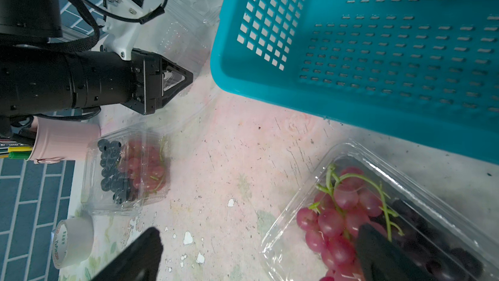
Query: Based on the image, should the gripper go right or left to line up with the teal basket seen at column 422, row 69?
Result: right
Query: left or right: which way must the red-grape container seen at column 464, row 261 shift to be centred horizontally in the frame?
Result: left
Query: Image question: is the teal basket seen at column 422, row 69 up or down from the red-grape container seen at column 464, row 261?
Result: up
Query: Would you say the teal basket seen at column 422, row 69 is closer to the viewer than the red-grape container seen at column 464, row 261, or farther from the viewer?
Result: farther
